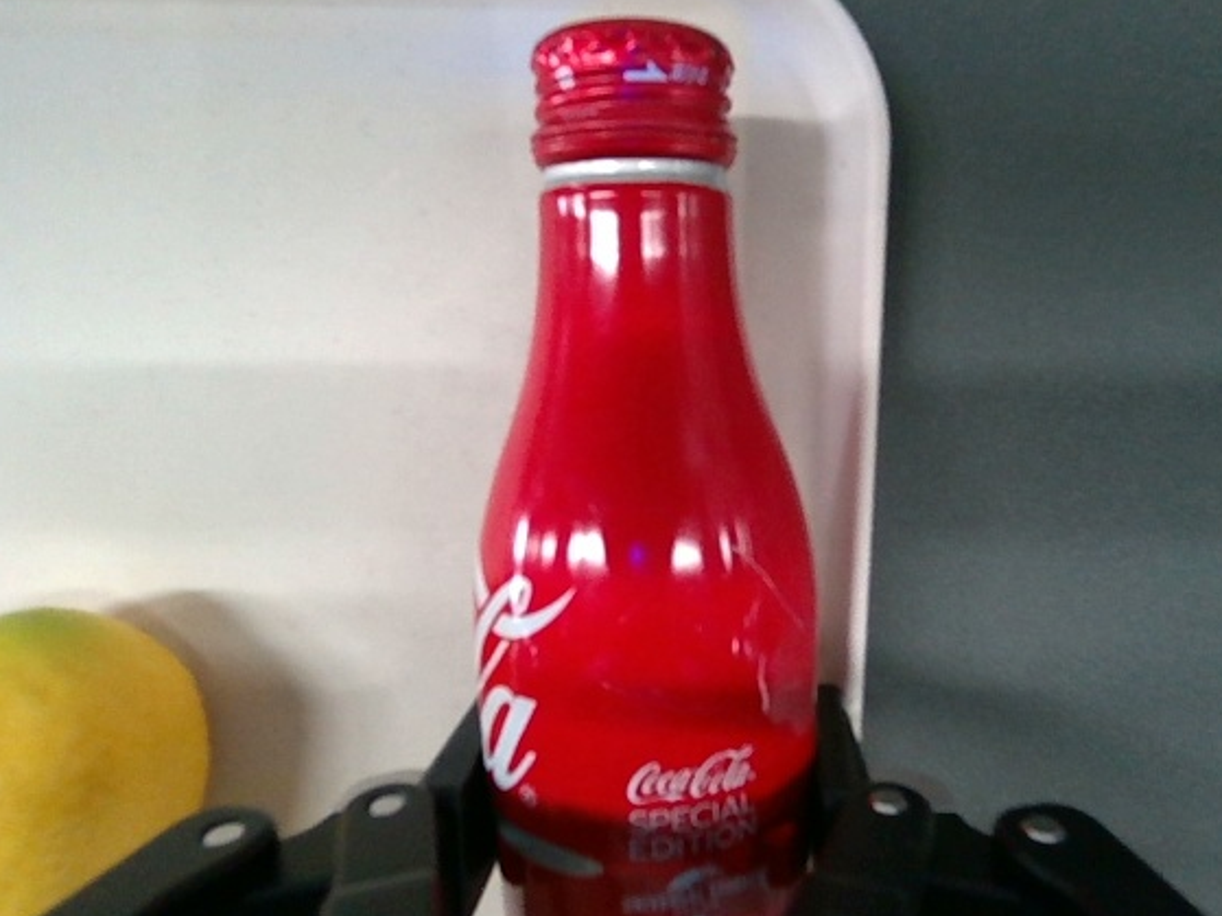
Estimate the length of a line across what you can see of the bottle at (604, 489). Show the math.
Actual span ≈ 4.1 cm
Opposite edges: (492, 489), (794, 489)
Apparent span = 794 - 492 = 302 px
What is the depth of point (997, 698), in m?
0.167
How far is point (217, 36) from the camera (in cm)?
15.3
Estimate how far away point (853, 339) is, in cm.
15.4
